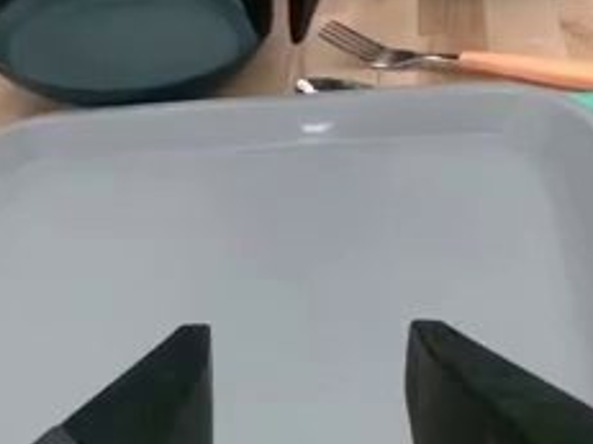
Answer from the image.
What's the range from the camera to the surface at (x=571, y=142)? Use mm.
406 millimeters

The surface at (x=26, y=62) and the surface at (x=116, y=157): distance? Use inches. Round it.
4 inches

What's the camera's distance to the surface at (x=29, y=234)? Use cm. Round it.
42 centimeters

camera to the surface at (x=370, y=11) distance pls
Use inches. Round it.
23 inches

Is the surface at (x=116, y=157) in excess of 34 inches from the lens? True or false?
false

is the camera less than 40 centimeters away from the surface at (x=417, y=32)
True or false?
false

